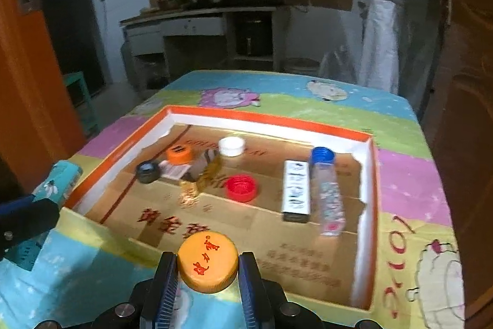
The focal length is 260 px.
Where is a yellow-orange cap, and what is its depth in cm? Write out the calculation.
Position in the image: (206, 258)
Edge pixels: (207, 230), (207, 293)
Apparent size = 293 - 230 = 63 px
Physical size: about 3.0 cm
Depth = focal length * physical size / apparent size = 260 * 3.0 / 63 = 12.4 cm
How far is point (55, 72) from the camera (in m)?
0.32
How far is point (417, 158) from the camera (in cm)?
28.6
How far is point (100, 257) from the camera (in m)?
0.23
